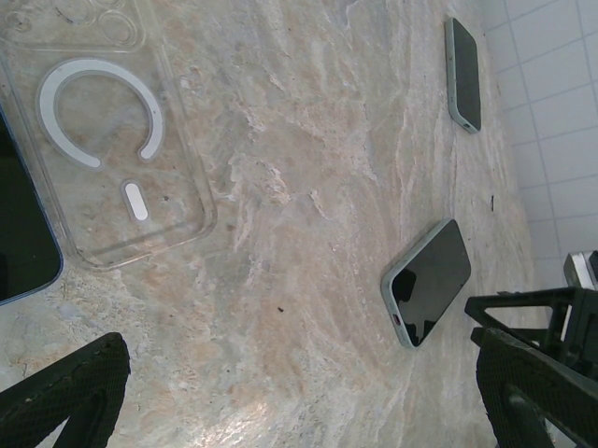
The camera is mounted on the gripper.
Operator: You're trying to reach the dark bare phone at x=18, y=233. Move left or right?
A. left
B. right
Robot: A
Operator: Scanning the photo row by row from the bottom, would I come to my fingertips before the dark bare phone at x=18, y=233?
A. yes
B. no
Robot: A
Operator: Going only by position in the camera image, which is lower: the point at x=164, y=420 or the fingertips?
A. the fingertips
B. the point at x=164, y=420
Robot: B
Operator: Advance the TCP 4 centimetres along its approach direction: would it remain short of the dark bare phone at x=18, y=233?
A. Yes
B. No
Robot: A
